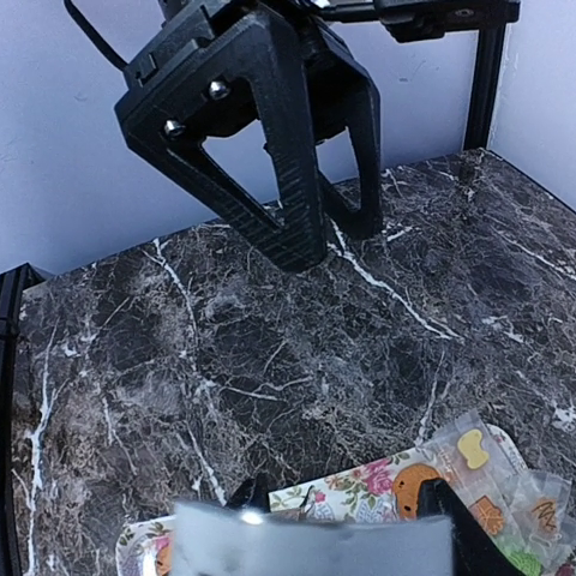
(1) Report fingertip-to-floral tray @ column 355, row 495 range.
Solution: 192 millimetres
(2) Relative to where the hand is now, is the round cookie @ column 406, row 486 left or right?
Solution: right
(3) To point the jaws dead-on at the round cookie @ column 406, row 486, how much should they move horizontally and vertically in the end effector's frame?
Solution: right: 43 millimetres; down: 147 millimetres
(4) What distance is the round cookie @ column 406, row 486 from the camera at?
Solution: 258 millimetres
